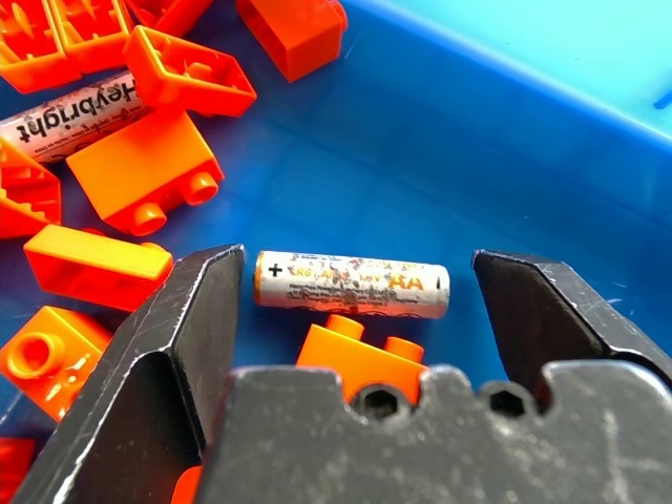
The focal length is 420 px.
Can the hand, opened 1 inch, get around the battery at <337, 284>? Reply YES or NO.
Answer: YES
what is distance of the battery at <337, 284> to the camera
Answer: 4.1 inches
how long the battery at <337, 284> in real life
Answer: 1.9 inches
